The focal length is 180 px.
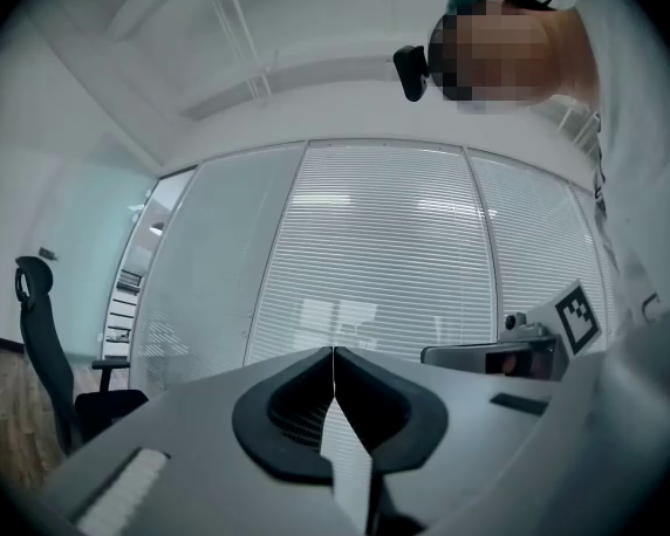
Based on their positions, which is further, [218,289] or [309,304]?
[218,289]

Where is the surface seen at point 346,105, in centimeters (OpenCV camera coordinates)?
(10.4, -134.9, 114.8)

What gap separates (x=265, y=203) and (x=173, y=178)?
5.318ft

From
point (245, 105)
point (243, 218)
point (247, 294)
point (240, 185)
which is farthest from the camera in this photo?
point (245, 105)

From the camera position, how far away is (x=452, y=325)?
63.9 centimetres

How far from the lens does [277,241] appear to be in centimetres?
88.9

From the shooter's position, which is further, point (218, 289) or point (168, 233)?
point (168, 233)

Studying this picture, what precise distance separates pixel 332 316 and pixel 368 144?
1.072m

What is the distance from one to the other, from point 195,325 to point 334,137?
4.832 ft

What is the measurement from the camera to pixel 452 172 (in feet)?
2.776

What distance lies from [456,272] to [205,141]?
254.3 centimetres

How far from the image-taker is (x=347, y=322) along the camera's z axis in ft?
2.361

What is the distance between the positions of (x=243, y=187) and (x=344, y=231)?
81.4 cm

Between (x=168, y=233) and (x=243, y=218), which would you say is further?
(x=168, y=233)

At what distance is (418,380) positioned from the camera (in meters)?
0.062

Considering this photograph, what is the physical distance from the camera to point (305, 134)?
1.097 m

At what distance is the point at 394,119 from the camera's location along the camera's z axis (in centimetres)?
101.0

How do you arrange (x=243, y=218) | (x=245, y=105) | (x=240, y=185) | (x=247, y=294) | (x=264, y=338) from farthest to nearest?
(x=245, y=105) → (x=240, y=185) → (x=243, y=218) → (x=247, y=294) → (x=264, y=338)

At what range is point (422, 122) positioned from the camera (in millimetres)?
968

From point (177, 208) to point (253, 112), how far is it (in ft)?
4.215

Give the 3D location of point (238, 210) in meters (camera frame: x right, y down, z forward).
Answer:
(-0.619, -0.371, 1.009)

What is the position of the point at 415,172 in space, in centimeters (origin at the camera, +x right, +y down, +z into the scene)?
(46.0, -54.0, 88.2)

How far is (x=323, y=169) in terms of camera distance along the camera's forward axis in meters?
0.991
